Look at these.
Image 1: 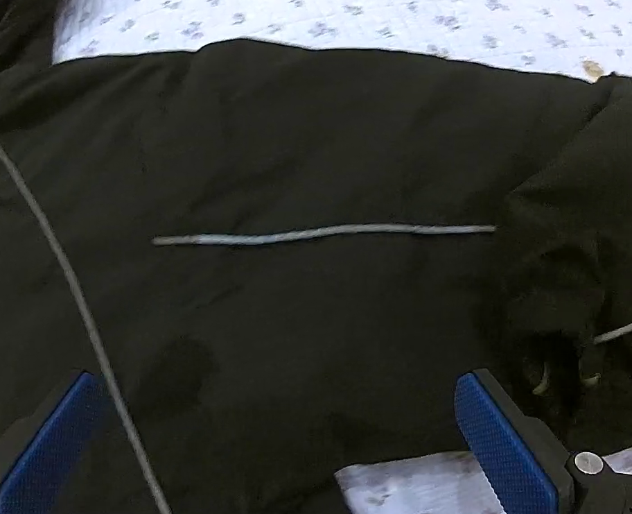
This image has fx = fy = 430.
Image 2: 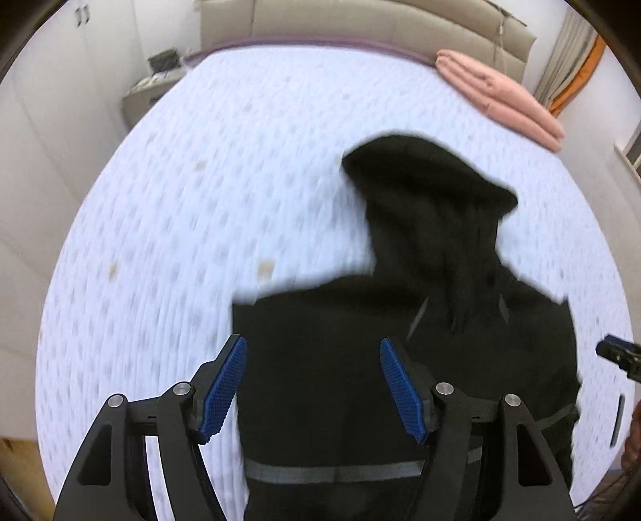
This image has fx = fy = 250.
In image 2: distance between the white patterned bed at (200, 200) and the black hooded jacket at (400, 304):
12 inches.
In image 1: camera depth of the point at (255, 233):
7 inches.
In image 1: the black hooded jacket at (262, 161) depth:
8 inches.
